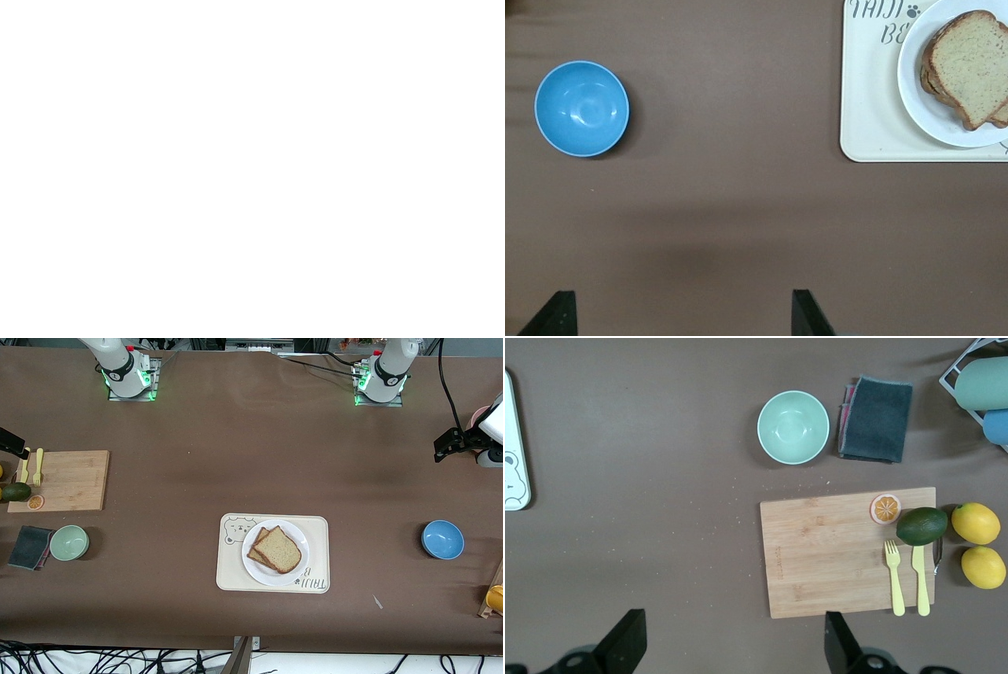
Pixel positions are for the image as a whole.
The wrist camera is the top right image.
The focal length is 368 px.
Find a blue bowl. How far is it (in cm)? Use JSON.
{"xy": [582, 107], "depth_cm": 55.6}
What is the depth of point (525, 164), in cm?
57.4
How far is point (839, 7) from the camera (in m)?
0.546
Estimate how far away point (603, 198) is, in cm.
57.8
